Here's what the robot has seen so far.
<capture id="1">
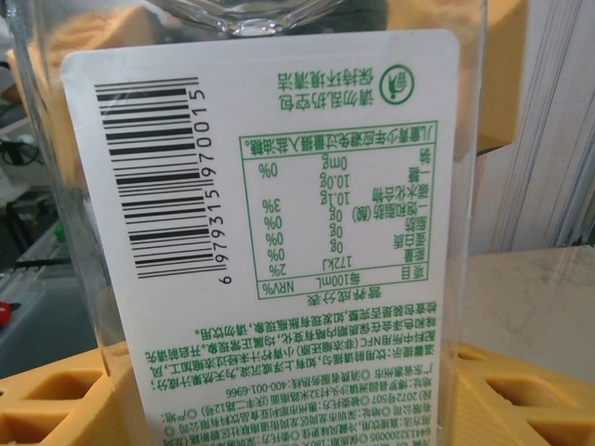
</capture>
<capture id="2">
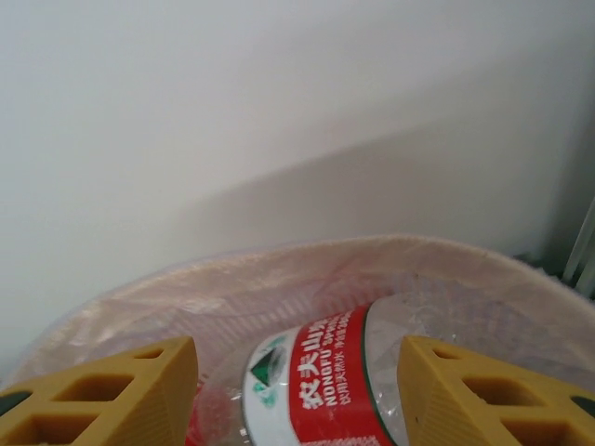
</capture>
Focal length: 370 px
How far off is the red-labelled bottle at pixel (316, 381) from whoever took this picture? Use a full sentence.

The range from the camera to the red-labelled bottle at pixel (316, 381) is 5.8 inches.

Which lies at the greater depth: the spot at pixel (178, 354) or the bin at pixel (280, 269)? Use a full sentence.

Of the spot at pixel (178, 354) and the bin at pixel (280, 269), the one with the larger depth is the bin at pixel (280, 269).

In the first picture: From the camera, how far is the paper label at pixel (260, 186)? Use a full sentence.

From the lens, the paper label at pixel (260, 186) is about 2.1 inches away.

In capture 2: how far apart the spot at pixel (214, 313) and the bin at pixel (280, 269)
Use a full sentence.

Taking depth into account, the spot at pixel (214, 313) and the bin at pixel (280, 269) are 1.7 inches apart.

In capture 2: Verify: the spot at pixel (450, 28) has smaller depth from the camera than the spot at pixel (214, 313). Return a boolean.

false

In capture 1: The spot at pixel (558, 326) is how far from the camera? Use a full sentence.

The spot at pixel (558, 326) lies at roughly 23.8 inches from the camera.

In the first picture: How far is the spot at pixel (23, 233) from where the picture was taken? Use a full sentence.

The z-distance from the camera to the spot at pixel (23, 233) is 42.9 inches.

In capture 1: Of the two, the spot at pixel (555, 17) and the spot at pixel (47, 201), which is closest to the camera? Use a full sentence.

Of the spot at pixel (555, 17) and the spot at pixel (47, 201), the one in front from the camera's view is the spot at pixel (555, 17).

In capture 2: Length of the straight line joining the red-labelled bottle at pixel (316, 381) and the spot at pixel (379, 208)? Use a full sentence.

Measured in 3D, the distance from the red-labelled bottle at pixel (316, 381) to the spot at pixel (379, 208) is 9.9 inches.

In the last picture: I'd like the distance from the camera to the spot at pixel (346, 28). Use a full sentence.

In camera coordinates, the spot at pixel (346, 28) has a depth of 9.3 inches.

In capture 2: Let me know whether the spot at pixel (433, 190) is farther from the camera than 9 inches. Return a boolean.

true

